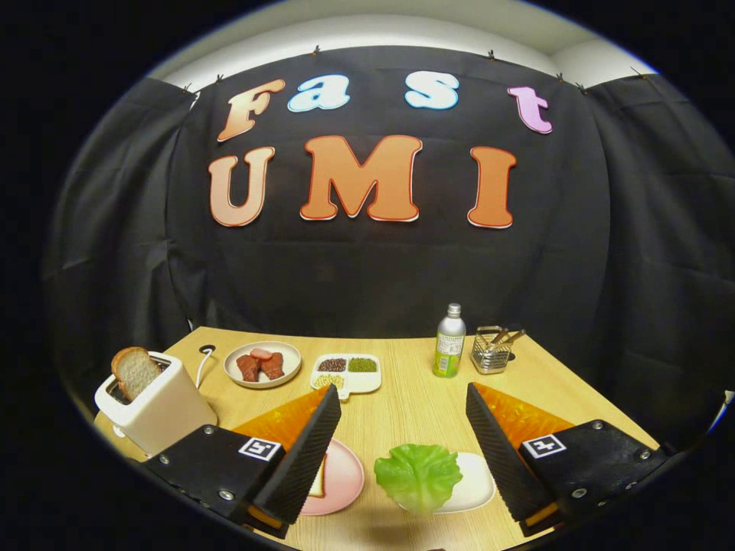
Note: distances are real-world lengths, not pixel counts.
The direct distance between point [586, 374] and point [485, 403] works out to 1139 millimetres.
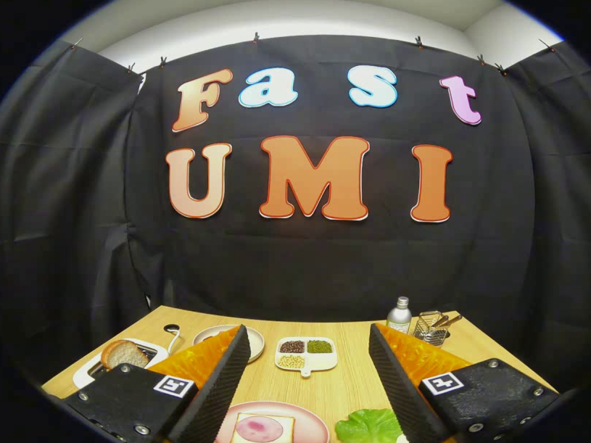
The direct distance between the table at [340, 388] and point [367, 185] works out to 679 millimetres.
